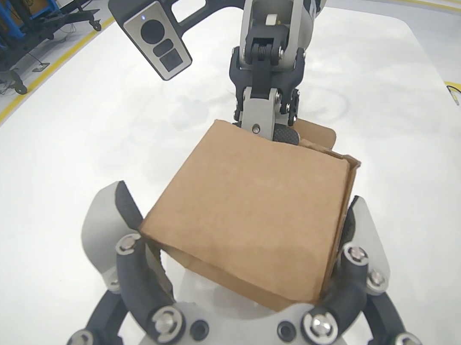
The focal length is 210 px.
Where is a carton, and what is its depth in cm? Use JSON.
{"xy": [258, 209], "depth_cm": 9.3}
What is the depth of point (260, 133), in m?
0.13
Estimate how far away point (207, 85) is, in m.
0.27
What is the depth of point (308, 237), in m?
0.09
